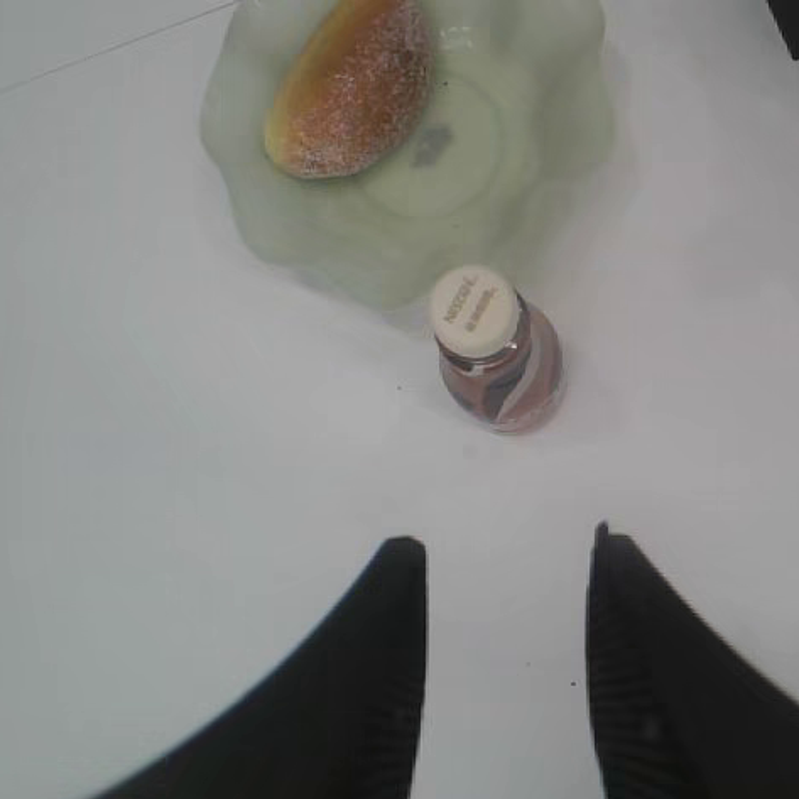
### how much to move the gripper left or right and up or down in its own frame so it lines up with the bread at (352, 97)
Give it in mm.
Left: 76 mm, up: 53 mm.

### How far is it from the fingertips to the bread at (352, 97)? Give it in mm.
364 mm.

